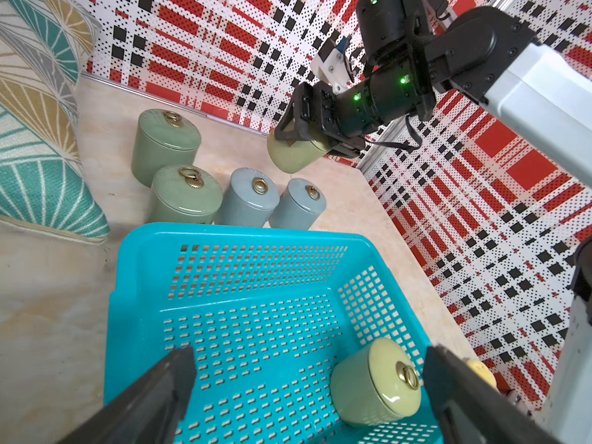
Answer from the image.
- Which has the larger depth value, the spot at [534, 18] or the spot at [417, 419]?
- The spot at [534, 18].
- the depth at the spot at [510, 199]?
- Approximately 612 millimetres.
- What distance is the spot at [287, 39] from the camera at?
- Approximately 575 millimetres.
- How much distance separates the camera from the spot at [199, 278]?
- Approximately 295 millimetres.
- How far does the spot at [31, 384] lie from the point of view of this shot?
- Approximately 213 millimetres.
